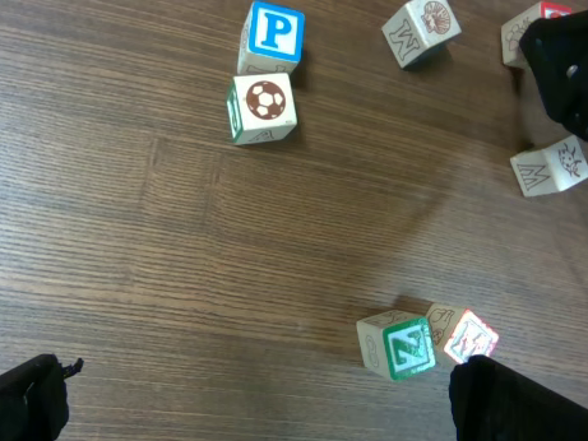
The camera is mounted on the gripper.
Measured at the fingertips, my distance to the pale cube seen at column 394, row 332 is 0.15 meters.
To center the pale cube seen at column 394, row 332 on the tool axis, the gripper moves 0.07 meters to the right and 0.08 meters down.
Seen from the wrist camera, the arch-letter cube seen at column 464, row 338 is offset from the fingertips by 0.12 meters to the right.
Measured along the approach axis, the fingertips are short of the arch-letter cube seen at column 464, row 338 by 0.12 meters.
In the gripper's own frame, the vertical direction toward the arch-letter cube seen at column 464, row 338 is down.
